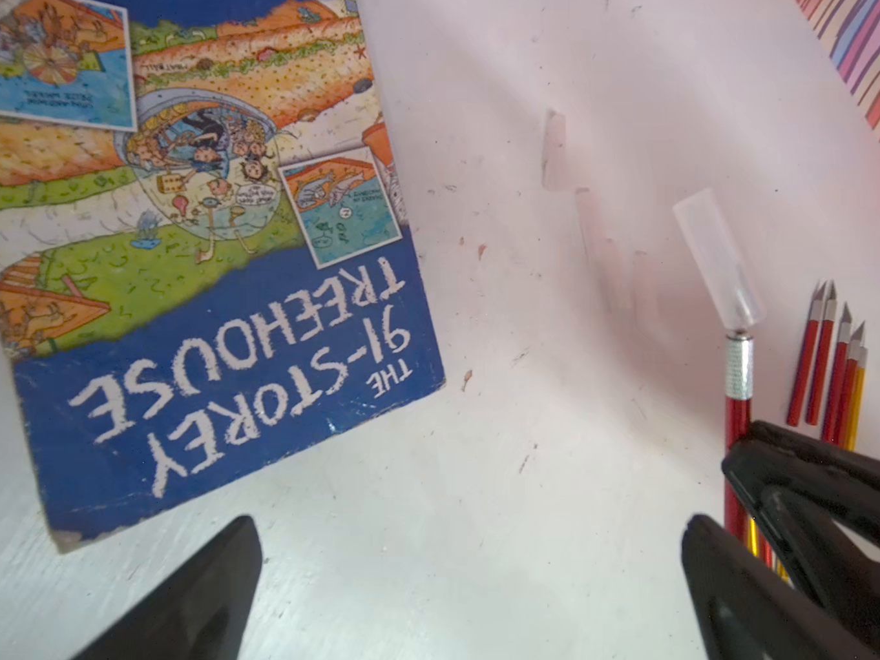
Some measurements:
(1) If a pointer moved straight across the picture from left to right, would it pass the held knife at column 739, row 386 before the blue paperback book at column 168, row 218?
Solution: No.
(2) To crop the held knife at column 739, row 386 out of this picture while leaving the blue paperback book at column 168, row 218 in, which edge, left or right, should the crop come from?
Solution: Right.
